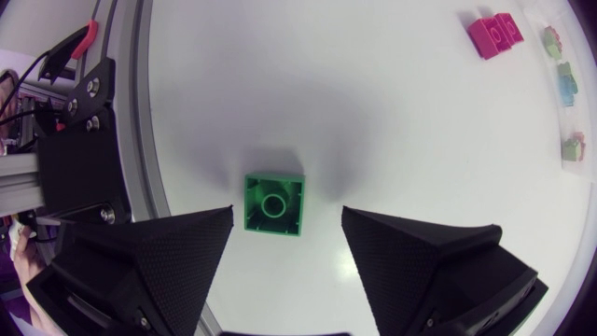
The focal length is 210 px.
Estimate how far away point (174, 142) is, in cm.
14.0
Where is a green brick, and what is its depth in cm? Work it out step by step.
Position in the image: (274, 190)
Opposite edges: (244, 201), (302, 205)
Span in the image = √((302 − 244)² + (205 − 201)²) = 58 px
Real span ≈ 3.4 cm
Depth = focal length × real span / span in the image = 210 × 3.4 / 58 = 12.3 cm
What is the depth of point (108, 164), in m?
0.095
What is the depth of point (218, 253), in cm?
9.2
